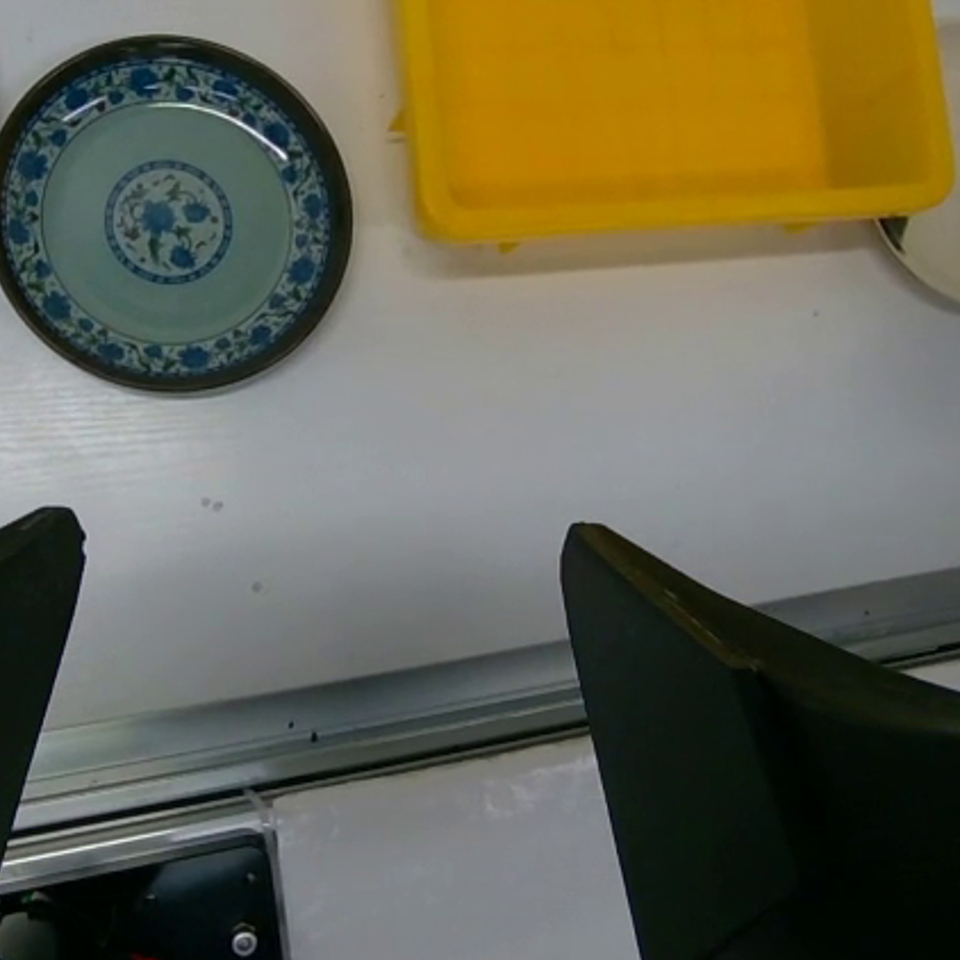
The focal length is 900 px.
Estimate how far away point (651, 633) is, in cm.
10.4
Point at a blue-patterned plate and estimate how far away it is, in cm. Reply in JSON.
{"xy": [167, 199], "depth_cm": 38.3}
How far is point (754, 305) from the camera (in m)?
0.436
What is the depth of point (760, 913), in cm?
7.7
